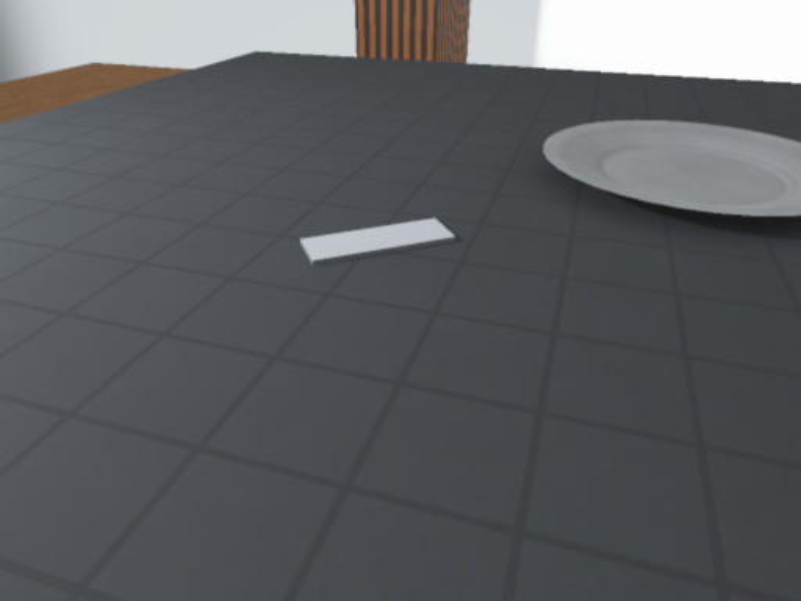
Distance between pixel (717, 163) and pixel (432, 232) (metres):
0.277
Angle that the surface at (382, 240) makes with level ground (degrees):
1
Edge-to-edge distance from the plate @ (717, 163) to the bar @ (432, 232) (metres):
0.109
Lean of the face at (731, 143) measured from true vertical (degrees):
75
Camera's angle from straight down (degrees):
59
